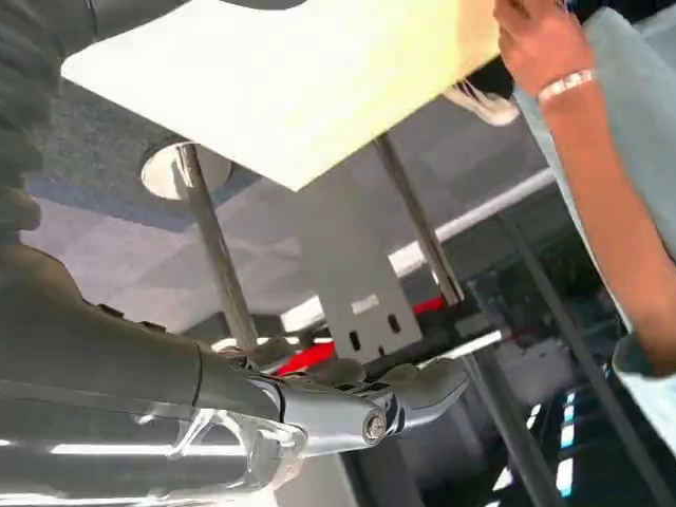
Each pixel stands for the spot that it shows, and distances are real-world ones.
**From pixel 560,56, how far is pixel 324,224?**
Somewhere around 84.7 cm.

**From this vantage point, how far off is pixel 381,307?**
110.2 cm, roughly.

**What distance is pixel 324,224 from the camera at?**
Approximately 123.9 cm.

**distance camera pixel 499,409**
About 328.2 cm from the camera.

